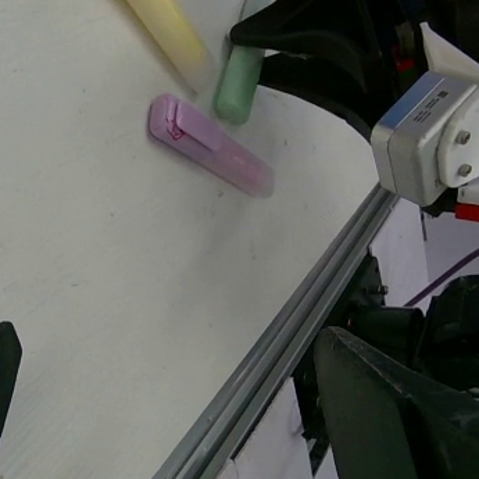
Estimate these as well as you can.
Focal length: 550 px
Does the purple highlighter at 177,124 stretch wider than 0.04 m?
No
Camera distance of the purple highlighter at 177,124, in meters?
The depth of the purple highlighter at 177,124 is 0.278 m.
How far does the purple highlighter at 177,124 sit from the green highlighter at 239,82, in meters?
Straight-line distance, the green highlighter at 239,82 to the purple highlighter at 177,124: 0.080 m.
